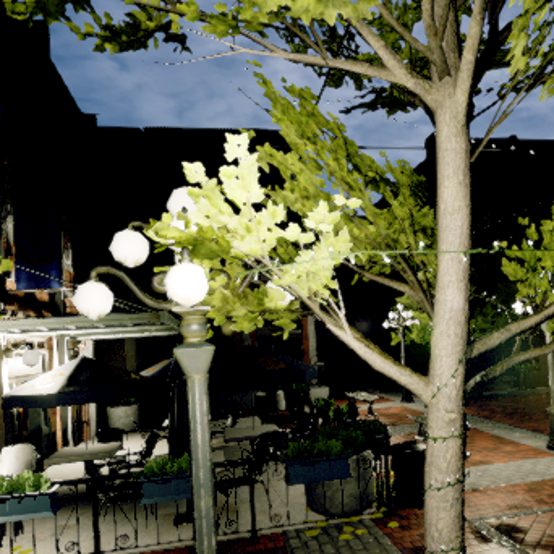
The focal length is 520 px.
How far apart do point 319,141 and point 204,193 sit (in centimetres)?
190

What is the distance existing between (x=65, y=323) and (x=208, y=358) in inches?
208

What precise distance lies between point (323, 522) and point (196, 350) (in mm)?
4725

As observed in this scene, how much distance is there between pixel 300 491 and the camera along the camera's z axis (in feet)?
28.4

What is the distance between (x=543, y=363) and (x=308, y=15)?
961cm

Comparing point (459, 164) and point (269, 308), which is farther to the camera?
point (459, 164)

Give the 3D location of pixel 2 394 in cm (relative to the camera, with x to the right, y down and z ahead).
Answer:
(-481, 213, 957)

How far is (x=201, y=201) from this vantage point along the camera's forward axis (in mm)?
3002

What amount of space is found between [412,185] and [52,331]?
7304 millimetres

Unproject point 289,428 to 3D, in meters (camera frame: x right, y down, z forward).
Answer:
(0.34, 3.68, 12.23)

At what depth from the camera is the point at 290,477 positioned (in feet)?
22.1

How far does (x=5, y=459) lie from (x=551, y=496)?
28.4 feet

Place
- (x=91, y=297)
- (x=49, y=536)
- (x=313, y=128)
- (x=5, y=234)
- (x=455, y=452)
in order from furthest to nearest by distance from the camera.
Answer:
(x=5, y=234), (x=49, y=536), (x=313, y=128), (x=455, y=452), (x=91, y=297)

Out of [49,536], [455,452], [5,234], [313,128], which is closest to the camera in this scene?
[455,452]

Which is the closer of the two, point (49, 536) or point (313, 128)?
point (313, 128)

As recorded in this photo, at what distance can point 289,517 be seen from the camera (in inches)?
274

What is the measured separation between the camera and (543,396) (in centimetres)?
1851

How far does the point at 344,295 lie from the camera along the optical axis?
89.2ft

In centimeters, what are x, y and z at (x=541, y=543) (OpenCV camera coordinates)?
(317, 320, 569)

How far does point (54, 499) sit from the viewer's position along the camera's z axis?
656 cm

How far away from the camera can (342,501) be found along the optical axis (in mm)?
7059

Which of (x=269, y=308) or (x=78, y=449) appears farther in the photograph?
(x=78, y=449)

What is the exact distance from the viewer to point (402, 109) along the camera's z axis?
5013 mm
